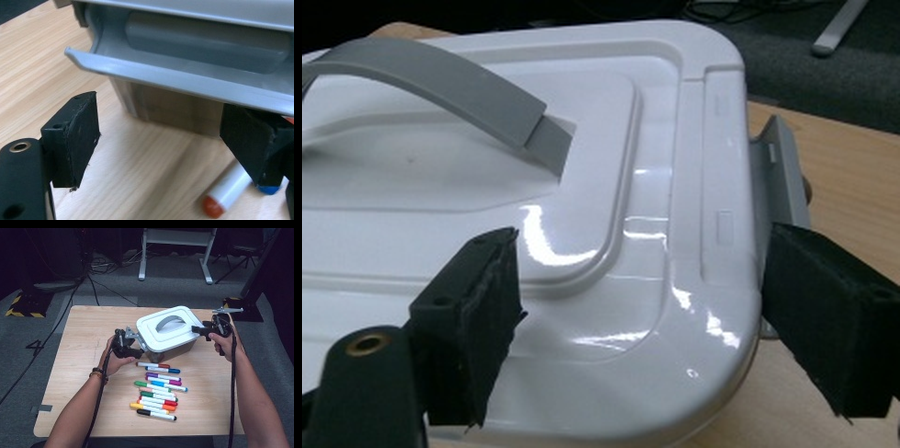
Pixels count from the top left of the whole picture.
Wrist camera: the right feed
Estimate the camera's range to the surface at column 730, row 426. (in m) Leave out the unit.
0.197

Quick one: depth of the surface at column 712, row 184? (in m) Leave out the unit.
0.140

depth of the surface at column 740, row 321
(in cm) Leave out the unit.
9.3

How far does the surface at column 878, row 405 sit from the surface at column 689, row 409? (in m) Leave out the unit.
0.034

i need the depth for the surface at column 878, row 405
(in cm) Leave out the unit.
7.1

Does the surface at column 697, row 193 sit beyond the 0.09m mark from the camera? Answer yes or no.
Yes

